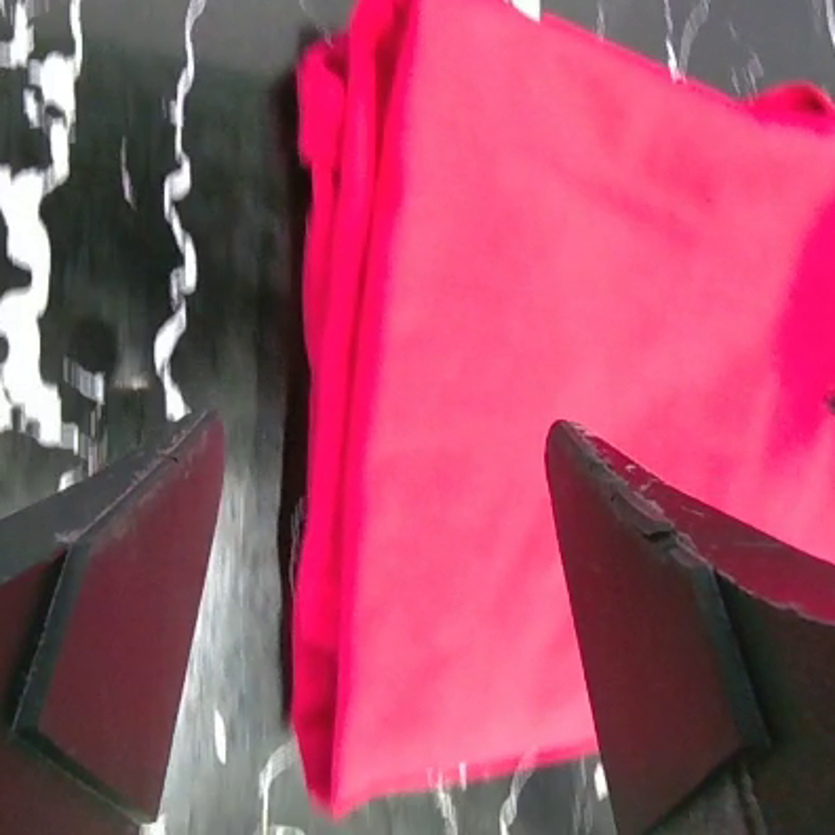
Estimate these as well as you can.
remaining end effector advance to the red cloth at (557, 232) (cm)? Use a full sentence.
Moving straight along its axis, the tool tip reaches the level of the red cloth at (557, 232) after 8.7 cm.
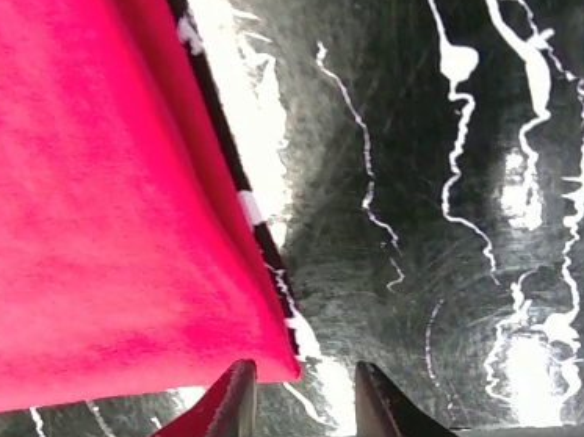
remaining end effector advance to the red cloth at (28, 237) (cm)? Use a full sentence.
Moving straight along its axis, the tool tip reaches the level of the red cloth at (28, 237) after 3.0 cm.
